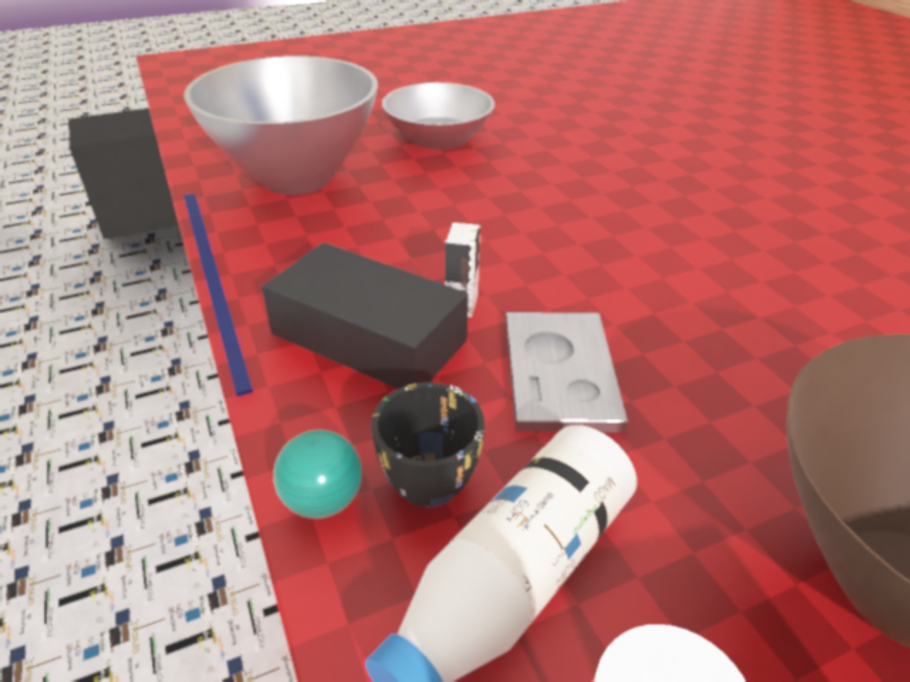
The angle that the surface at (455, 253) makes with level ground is 90 degrees.
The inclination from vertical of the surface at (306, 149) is 27 degrees.
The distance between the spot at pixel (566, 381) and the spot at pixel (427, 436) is 95 mm.
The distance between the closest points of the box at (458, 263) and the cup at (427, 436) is 114 mm.
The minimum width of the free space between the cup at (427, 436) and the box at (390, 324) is 34 mm.
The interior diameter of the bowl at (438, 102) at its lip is 106 mm.
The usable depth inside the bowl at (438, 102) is 29 mm.
